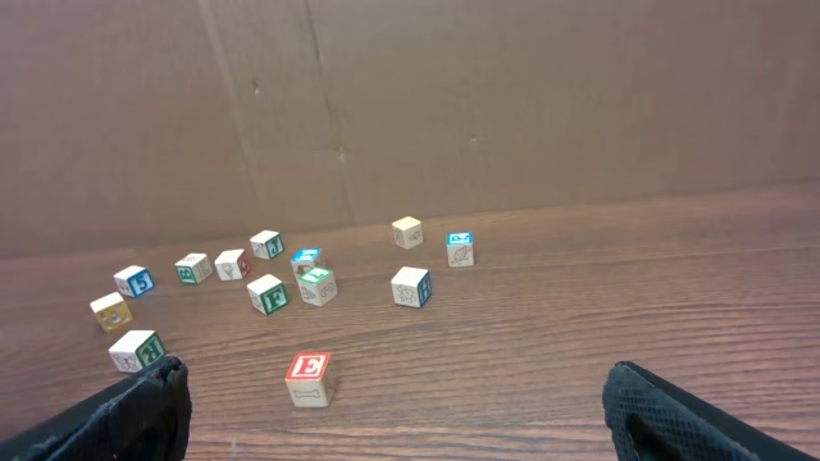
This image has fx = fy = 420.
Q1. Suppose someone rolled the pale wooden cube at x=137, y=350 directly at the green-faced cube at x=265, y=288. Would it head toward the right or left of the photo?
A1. right

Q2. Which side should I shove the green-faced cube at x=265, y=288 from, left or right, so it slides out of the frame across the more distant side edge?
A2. left

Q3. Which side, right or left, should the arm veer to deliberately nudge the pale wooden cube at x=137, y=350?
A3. left

